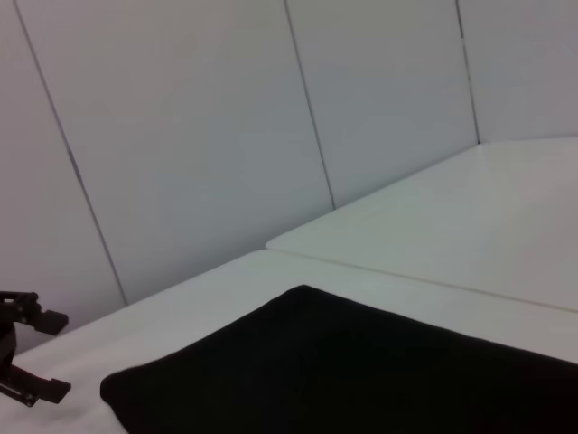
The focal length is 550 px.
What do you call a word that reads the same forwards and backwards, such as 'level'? It is called a palindrome.
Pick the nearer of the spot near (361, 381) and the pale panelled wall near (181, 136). The spot near (361, 381) is closest.
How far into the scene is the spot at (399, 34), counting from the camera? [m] 1.042m or so.
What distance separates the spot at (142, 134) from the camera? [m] It's about 0.812m away.
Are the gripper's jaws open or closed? Open, with a gap between
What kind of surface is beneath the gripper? It is a smooth, white, flat surface like a tabletop.
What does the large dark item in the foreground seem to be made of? It seems to be made of black fabric.
